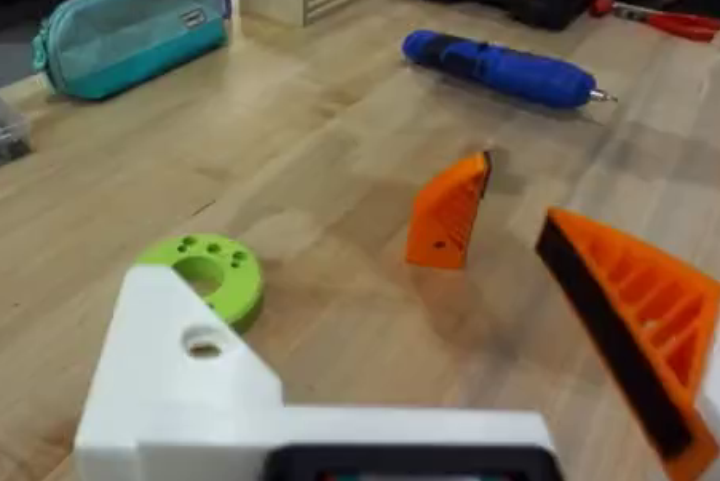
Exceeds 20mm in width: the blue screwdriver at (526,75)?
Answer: Yes
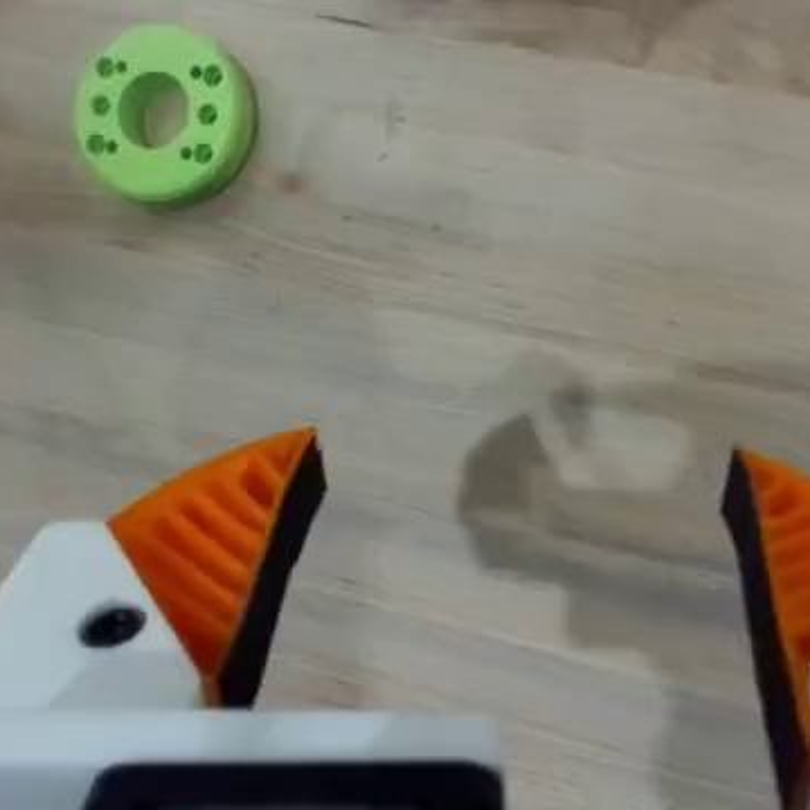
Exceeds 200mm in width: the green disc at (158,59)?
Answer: No
